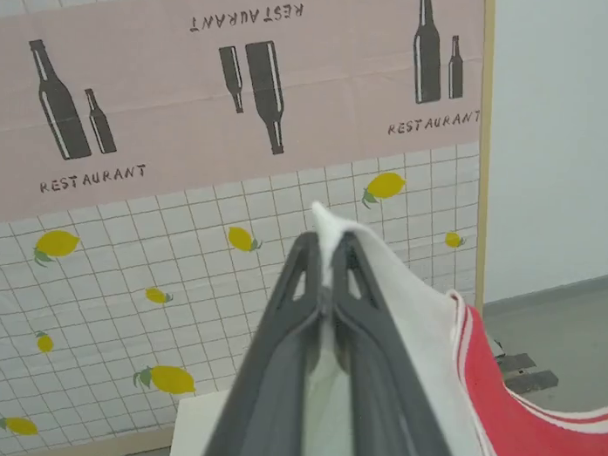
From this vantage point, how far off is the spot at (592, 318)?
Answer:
118 centimeters
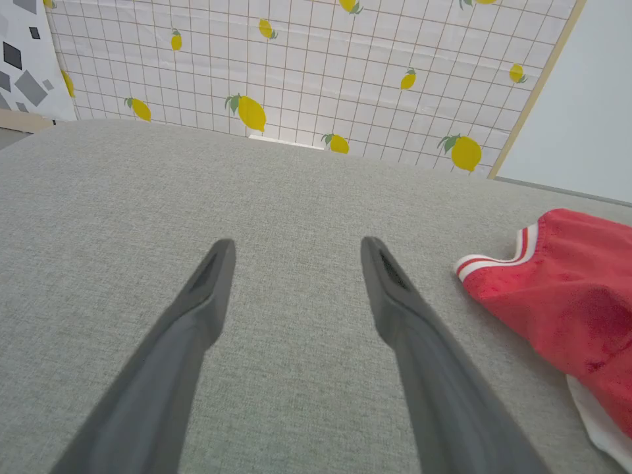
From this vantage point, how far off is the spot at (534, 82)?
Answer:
76 centimeters
